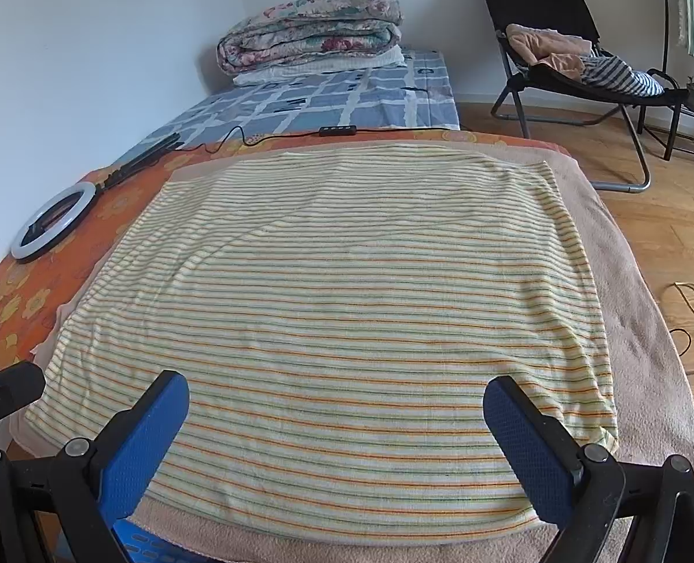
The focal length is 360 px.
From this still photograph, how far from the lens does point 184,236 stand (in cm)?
40.3

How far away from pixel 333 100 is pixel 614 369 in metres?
0.883

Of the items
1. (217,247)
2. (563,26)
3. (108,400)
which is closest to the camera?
(108,400)

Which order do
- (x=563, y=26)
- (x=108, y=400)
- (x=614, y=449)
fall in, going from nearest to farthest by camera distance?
(x=614, y=449)
(x=108, y=400)
(x=563, y=26)

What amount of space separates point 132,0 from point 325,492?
1.416 meters

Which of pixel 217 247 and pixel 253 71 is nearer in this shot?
pixel 217 247

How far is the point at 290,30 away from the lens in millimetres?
1076

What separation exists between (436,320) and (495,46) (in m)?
1.714

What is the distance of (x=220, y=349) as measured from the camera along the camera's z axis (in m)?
0.280

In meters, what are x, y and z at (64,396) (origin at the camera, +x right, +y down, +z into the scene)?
(-0.274, 0.116, 0.254)

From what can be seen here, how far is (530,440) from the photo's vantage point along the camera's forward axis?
7.8 cm

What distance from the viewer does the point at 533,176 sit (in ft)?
1.334

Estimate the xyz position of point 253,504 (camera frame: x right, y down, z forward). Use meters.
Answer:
(-0.058, 0.144, 0.190)

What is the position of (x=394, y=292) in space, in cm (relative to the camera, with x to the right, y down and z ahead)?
(4.1, 0.9, 30.4)

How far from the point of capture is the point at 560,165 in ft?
1.425

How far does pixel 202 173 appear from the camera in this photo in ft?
1.750

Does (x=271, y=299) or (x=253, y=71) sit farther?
(x=253, y=71)

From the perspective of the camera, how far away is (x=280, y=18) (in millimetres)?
1015

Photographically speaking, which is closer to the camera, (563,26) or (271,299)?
(271,299)

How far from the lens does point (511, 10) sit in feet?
3.430

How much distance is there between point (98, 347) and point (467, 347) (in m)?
0.344

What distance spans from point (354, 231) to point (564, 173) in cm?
32.4

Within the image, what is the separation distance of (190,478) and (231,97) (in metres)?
1.294
